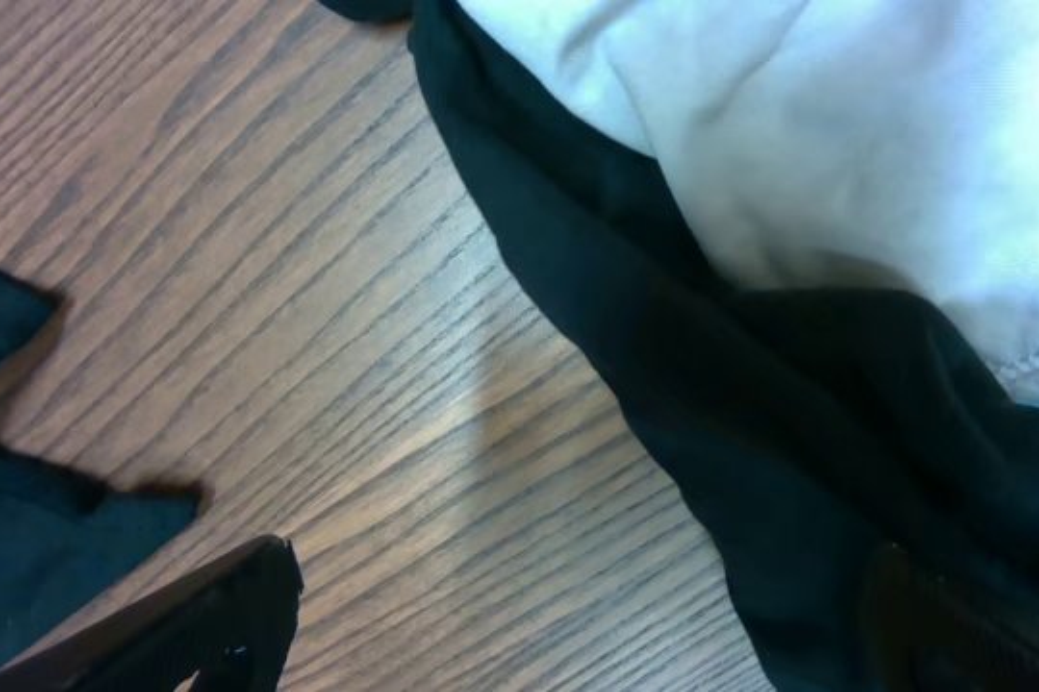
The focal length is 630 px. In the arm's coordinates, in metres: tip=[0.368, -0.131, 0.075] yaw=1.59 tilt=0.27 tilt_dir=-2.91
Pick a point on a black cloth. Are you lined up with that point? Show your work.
Black cloth: at (66, 531)
Going straight down, the gripper lands at: (597, 419)
Offset right in the picture ≈ -0.169 m
Offset up in the picture ≈ -0.043 m
Picture right, in the arm's axes = (cos(yaw), sin(yaw)) = (cos(1.59), sin(1.59)) = (-0.019, 1.000)
Picture up, in the arm's axes = (-sin(yaw), cos(yaw)) = (-1.000, -0.019)
Move = offset right * picture right + offset up * picture up = -0.169 * (-0.019, 1.000) + (-0.043) * (-1.000, -0.019) = (0.046, -0.168) m
New position = tip + move = (0.368, -0.131) + (0.046, -0.168) = (0.414, -0.299) m
Distance to move = sqrt(0.046^2 + (-0.168)^2) = 0.174 m
Lined up (within 0.02 m)? 0.174 >= 0.02, so no
